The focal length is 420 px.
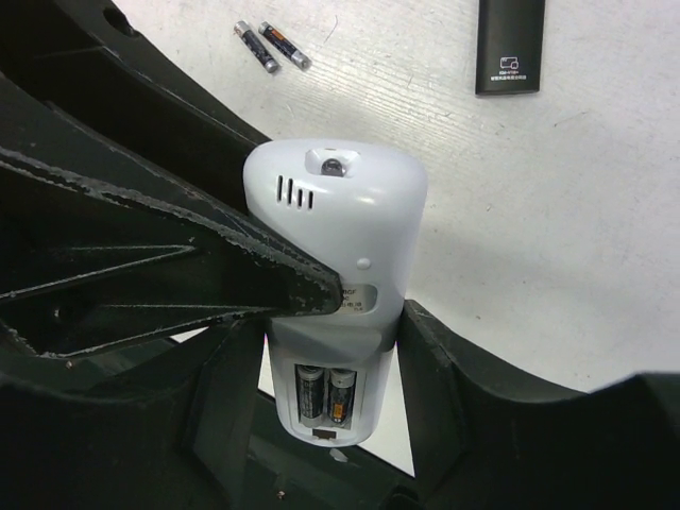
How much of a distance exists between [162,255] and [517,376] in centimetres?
7.8

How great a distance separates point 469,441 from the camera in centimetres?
6.5

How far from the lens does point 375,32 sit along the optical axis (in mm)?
292

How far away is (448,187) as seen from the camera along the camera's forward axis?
29.9 cm

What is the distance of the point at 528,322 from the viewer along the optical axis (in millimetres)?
301

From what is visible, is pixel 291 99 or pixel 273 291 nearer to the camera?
pixel 273 291

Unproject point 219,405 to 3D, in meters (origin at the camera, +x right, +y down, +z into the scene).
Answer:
(-0.024, 0.031, 0.085)

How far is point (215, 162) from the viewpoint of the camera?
0.111 metres

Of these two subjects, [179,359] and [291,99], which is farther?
[291,99]

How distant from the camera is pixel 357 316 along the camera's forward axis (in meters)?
0.115

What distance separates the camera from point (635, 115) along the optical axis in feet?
0.865

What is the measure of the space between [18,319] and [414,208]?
0.098m

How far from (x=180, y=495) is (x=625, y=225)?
0.305m

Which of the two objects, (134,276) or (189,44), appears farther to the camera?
(189,44)

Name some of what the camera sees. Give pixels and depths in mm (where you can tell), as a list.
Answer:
- remote control (338, 228): 95 mm
- black remote (510, 45): 262 mm
- emitter window (335, 166)
- tabletop (553, 213): 285 mm

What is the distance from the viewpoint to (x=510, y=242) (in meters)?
0.295

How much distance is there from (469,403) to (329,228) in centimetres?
4.7

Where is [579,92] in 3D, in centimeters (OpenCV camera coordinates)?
(15.7, -10.4, 26.9)
